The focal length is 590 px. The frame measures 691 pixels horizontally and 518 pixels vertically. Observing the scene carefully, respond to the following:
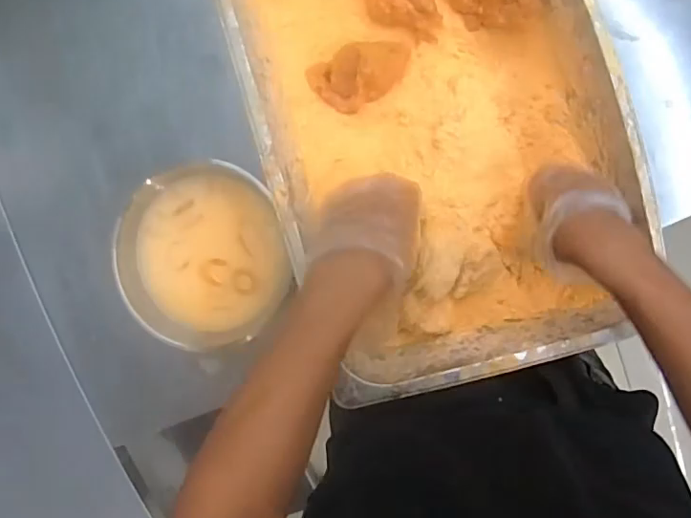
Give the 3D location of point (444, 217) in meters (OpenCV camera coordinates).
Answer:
(0.095, -0.040, 0.560)

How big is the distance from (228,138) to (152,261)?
168 millimetres

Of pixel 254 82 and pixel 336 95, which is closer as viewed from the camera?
pixel 254 82

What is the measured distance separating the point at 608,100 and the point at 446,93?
0.173 m

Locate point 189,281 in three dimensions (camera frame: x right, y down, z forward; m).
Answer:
(-0.168, 0.023, 0.617)

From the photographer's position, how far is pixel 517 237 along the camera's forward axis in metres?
0.569

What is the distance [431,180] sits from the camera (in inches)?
22.69

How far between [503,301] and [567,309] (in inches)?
2.72

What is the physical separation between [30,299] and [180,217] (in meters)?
0.266

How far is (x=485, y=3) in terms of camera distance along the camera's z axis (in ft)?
1.823

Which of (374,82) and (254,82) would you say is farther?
(374,82)

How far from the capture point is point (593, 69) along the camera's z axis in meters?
0.486

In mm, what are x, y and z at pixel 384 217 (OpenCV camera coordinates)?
(30, -32, 454)

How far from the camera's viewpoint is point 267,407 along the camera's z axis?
0.385 metres

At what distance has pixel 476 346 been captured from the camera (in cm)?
53.7

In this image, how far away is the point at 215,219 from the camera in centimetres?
61.2

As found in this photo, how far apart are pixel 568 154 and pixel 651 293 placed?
0.246 meters

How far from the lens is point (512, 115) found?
1.957ft

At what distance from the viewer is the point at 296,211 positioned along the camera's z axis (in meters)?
0.514

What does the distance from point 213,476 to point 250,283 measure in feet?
0.927
